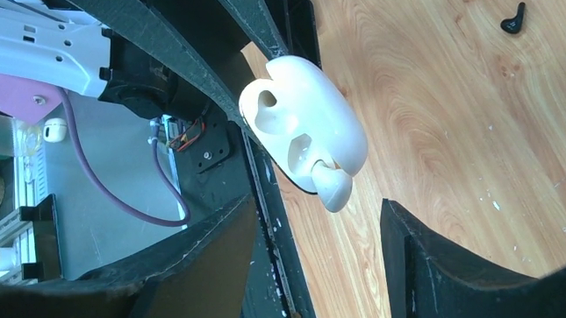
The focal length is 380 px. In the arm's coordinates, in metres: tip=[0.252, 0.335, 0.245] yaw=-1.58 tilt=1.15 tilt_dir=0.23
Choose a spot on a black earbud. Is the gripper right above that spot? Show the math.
Black earbud: pixel (512, 24)
Going straight down, the gripper lands at: (318, 205)
Offset right in the picture: about 0.077 m
Offset up in the picture: about 0.178 m
Picture right, in the arm's axes = (cos(yaw), sin(yaw)) = (cos(-1.58), sin(-1.58)) = (-0.009, -1.000)
Picture up, in the arm's axes = (-sin(yaw), cos(yaw)) = (1.000, -0.009)
Move = offset right * picture right + offset up * picture up = 0.077 * (-0.009, -1.000) + 0.178 * (1.000, -0.009) = (0.177, -0.079) m
Goal = tip + move = (0.252, 0.335) + (0.177, -0.079) = (0.429, 0.256) m
Length of the move = sqrt(0.177^2 + (-0.079)^2) = 0.194 m
Lined up (within 0.02 m)? 0.194 >= 0.02, so no
